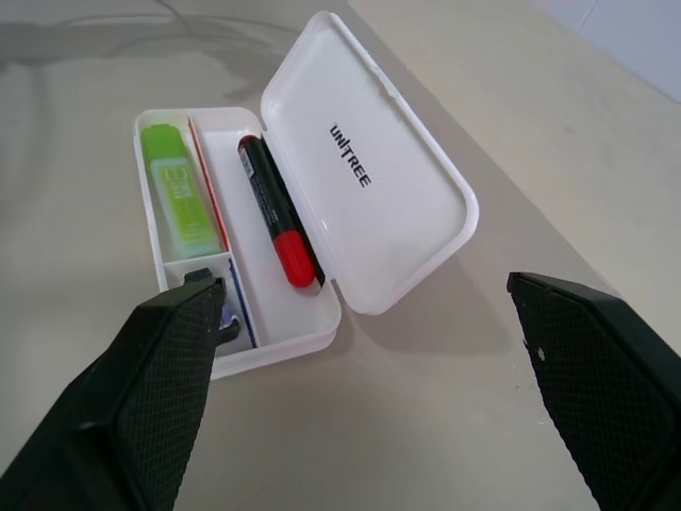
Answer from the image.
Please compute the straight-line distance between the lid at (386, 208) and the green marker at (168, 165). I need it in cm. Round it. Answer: Approximately 15 cm
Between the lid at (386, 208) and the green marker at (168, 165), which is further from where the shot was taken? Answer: The green marker
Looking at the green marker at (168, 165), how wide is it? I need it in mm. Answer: Approximately 24 mm
